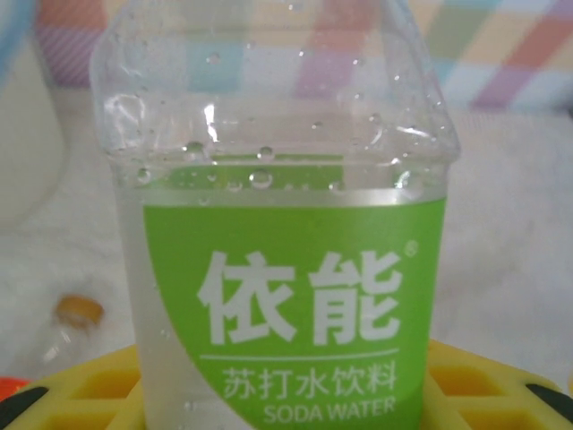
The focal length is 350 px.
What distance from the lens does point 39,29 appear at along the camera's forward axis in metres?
0.425

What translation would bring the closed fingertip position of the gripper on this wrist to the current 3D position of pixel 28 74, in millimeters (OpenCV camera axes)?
(-225, -160, 215)

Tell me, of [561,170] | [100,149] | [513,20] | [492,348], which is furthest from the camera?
[561,170]

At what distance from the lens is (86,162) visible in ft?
1.422

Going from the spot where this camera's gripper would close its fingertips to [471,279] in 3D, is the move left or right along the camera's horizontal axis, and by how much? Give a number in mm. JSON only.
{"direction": "right", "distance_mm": 248}

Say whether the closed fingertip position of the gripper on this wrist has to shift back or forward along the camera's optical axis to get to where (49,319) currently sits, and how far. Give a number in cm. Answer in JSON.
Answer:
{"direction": "forward", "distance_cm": 24.4}

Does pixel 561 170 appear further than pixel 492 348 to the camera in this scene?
Yes

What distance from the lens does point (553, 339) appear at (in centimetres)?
43.5

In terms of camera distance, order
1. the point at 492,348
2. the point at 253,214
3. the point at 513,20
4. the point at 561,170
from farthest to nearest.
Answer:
1. the point at 561,170
2. the point at 513,20
3. the point at 492,348
4. the point at 253,214

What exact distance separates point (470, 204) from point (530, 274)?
0.403 feet

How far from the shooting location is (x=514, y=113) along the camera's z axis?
67.1cm

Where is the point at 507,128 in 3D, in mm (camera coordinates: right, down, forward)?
(417, -162, 642)

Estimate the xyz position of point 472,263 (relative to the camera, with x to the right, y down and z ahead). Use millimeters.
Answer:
(257, 64, 470)

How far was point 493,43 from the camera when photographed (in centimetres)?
55.1

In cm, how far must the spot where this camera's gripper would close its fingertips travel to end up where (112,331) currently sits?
31.1

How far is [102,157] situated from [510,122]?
27.53 inches

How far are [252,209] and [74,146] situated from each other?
47.8cm

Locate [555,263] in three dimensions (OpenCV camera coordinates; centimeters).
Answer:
(39.3, 6.8, 49.9)

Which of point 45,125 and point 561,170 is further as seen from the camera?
point 561,170

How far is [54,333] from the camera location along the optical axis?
332 mm

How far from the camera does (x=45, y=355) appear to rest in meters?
0.321

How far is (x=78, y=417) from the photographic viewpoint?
0.184ft

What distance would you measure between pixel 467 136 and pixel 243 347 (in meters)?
0.666

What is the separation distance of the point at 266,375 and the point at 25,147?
1.245 ft

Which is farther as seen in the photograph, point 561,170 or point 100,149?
point 561,170

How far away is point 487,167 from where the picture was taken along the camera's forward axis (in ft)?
1.892

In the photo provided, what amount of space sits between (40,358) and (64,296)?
0.059 meters
